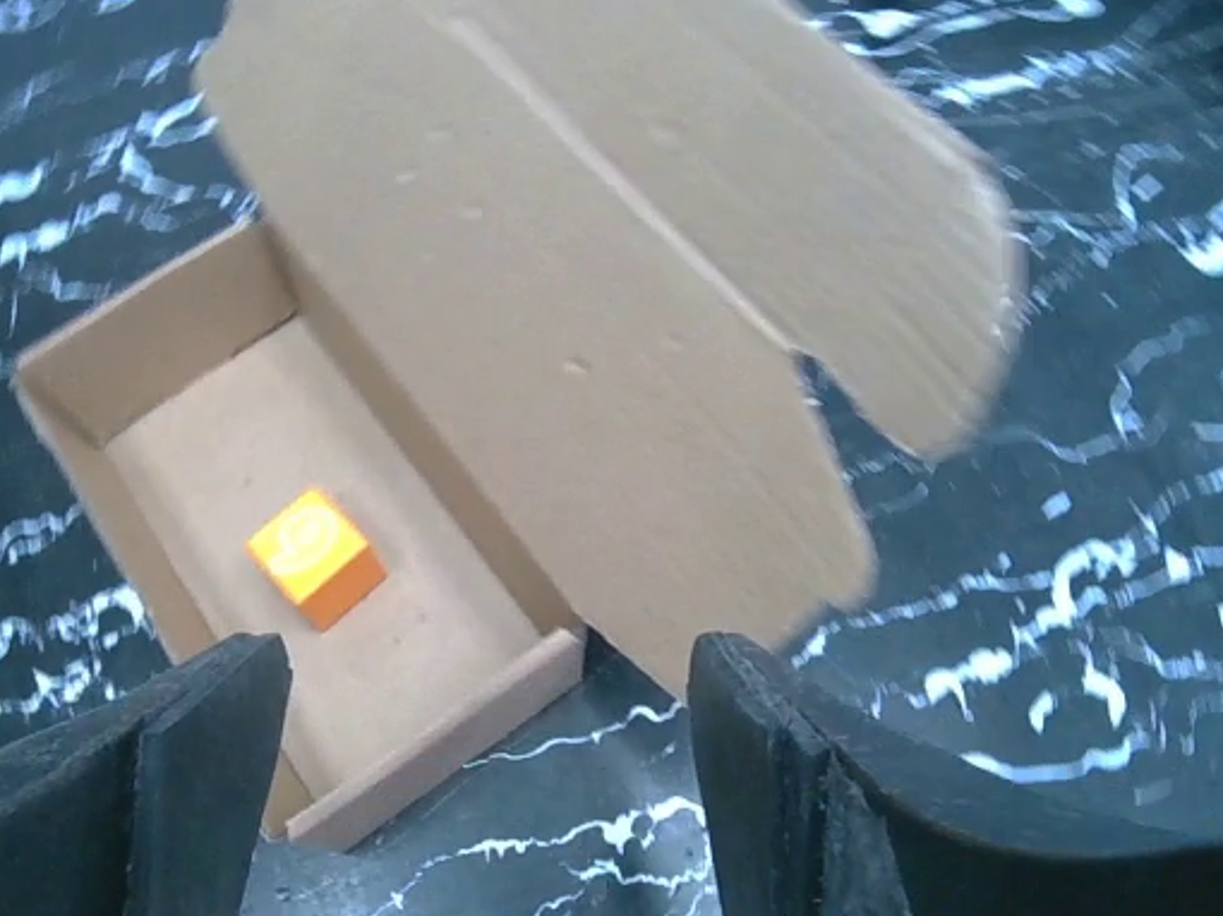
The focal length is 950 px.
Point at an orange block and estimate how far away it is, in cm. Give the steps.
Pixel: (315, 552)
Opposite edges: (279, 513), (356, 602)
Apparent size = √((356 − 279)² + (602 − 513)²) = 118 px
True size ≈ 3.7 cm
Depth = focal length × true size / apparent size = 950 × 3.7 / 118 = 29.8 cm
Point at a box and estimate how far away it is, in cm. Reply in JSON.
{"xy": [574, 202], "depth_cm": 23.1}
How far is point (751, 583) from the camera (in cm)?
21.1
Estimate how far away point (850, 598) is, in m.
0.195
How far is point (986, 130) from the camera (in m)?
0.364
